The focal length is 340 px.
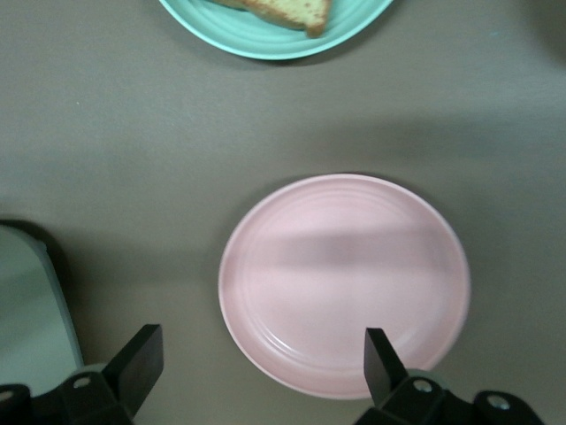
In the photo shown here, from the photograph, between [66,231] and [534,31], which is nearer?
[534,31]

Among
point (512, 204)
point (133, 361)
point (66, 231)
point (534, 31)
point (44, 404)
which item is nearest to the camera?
point (44, 404)

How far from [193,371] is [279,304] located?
0.12 meters

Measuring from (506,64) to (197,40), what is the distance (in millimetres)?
228

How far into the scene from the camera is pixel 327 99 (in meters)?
0.26

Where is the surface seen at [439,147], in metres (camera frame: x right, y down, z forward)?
(0.120, -0.053, 0.265)

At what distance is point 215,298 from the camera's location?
315 millimetres

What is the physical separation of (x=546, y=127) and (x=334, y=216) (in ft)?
0.56

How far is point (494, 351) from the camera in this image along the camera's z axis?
30.7cm

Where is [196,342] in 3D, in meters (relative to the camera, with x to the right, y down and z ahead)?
(-0.086, 0.121, 0.328)

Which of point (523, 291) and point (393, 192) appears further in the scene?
point (523, 291)

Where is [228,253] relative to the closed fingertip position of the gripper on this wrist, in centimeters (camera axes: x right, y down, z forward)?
(-3.6, -3.2, 11.7)

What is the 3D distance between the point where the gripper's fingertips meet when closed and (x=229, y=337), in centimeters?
17.5

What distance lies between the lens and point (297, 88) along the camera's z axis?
0.26 meters

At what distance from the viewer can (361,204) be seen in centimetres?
27.6

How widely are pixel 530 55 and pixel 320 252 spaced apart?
8.35 inches

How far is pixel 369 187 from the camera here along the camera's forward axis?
0.876ft

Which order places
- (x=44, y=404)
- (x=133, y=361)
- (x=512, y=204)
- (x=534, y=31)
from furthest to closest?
1. (x=512, y=204)
2. (x=534, y=31)
3. (x=133, y=361)
4. (x=44, y=404)

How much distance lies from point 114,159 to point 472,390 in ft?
1.26

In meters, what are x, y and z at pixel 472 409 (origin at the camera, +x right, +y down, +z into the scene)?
(0.054, 0.056, 0.099)

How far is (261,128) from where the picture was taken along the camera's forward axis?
271mm

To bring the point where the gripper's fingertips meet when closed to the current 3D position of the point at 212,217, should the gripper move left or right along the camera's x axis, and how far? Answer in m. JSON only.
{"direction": "left", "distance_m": 0.052}

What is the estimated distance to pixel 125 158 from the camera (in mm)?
286

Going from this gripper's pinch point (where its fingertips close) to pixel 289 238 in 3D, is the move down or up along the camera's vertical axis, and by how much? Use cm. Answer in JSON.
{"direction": "up", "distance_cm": 4.4}

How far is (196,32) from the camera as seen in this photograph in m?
0.23

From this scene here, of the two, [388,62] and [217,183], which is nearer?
[388,62]

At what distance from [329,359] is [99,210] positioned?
0.805 feet
